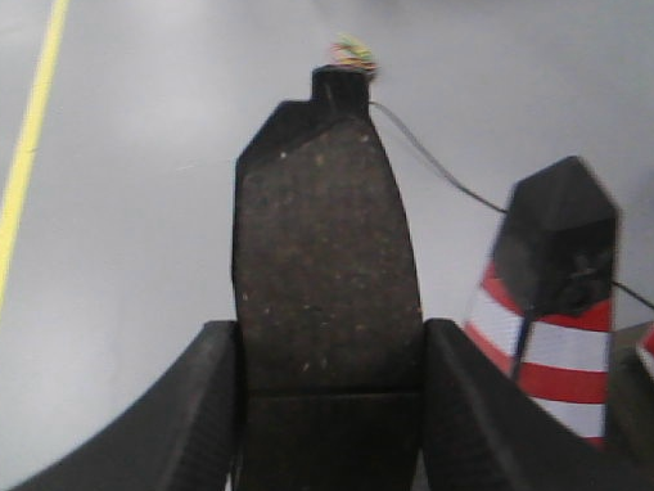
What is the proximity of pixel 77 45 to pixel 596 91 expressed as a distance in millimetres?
1865

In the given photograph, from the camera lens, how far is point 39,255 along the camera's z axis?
63.97 inches

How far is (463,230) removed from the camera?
1.563 m

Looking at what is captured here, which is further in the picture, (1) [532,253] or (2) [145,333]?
(2) [145,333]

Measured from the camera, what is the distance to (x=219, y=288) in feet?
4.846

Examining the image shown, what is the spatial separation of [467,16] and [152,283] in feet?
5.039

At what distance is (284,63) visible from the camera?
2179 mm

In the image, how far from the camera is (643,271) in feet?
4.671

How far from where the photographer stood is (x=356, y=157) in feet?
0.371

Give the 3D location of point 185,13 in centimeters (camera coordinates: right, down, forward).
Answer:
(-57.0, -93.7, 253.1)

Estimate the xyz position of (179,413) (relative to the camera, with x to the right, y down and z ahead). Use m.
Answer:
(-0.020, 0.023, 0.088)

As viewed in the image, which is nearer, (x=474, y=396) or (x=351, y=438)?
(x=474, y=396)

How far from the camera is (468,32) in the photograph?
7.296 feet

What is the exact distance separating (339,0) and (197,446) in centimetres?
259.9

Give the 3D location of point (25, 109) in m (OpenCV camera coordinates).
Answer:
(-1.006, -0.454, 2.119)

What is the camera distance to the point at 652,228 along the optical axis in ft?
4.946

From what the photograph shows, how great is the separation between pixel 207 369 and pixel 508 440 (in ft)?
0.148

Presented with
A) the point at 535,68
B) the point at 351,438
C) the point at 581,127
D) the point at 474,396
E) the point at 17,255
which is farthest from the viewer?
the point at 535,68

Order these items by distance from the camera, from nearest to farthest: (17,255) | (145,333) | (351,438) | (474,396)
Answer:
(474,396) → (351,438) → (145,333) → (17,255)

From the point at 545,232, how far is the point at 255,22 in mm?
1992

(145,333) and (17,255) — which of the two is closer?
(145,333)

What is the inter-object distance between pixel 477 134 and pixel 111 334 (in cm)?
111.5

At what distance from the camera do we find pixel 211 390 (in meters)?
0.097
